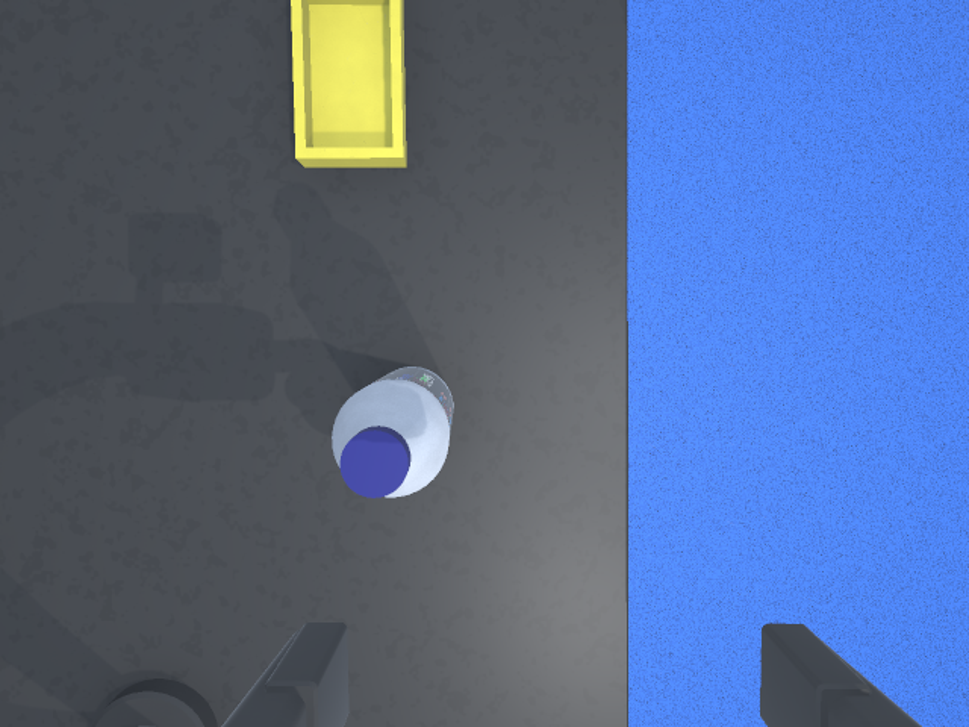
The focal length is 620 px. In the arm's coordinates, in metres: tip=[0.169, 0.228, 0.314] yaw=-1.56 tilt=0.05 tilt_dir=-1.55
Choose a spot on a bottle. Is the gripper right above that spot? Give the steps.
Bottle: at (382, 447)
Spot straight below the gripper: (484, 408)
Offset right in the picture ≈ -0.051 m
Offset up in the picture ≈ 0.009 m (measured parallel to the ground, though from here the point appears below the landing spot)
Picture right, in the arm's axes = (cos(yaw), sin(yaw)) = (cos(-1.56), sin(-1.56)) = (0.011, -1.000)
Picture up, in the arm's axes = (-sin(yaw), cos(yaw)) = (1.000, 0.011)
Move = offset right × picture right + offset up × picture up = -0.051 × (0.011, -1.000) + 0.009 × (1.000, 0.011) = (0.008, 0.051) m
Goal = tip + move = (0.169, 0.228) + (0.008, 0.051) = (0.177, 0.279) m
Distance to move = √(0.008² + 0.051²) = 0.052 m
Lined up (within 0.02 m)? 0.052 ≥ 0.02, so no
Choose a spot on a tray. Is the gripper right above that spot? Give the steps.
Tray: at (348, 82)
Spot straight below the gripper: (484, 408)
Offset right in the picture ≈ -0.098 m
Offset up in the picture ≈ 0.241 m
Picture right, in the arm's axes = (cos(yaw), sin(yaw)) = (cos(-1.56), sin(-1.56)) = (0.011, -1.000)
Picture up, in the arm's axes = (-sin(yaw), cos(yaw)) = (1.000, 0.011)
Move = offset right × picture right + offset up × picture up = -0.098 × (0.011, -1.000) + 0.241 × (1.000, 0.011) = (0.240, 0.101) m
Goal = tip + move = (0.169, 0.228) + (0.240, 0.101) = (0.409, 0.329) m
Distance to move = √(0.240² + 0.101²) = 0.260 m
Lined up (within 0.02 m)? 0.260 ≥ 0.02, so no
